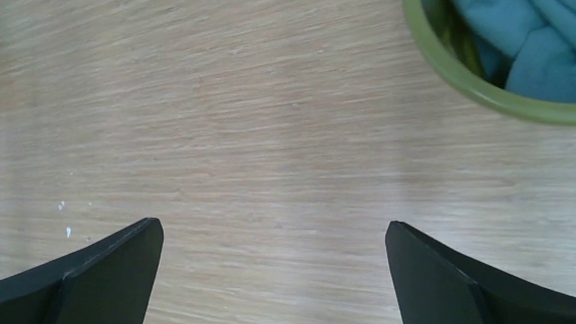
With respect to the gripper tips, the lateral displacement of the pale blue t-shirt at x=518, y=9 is 15.2 centimeters to the right.
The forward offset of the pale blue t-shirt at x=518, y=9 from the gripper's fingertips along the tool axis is 15.6 centimeters.
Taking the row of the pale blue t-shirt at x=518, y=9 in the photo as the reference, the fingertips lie below it.
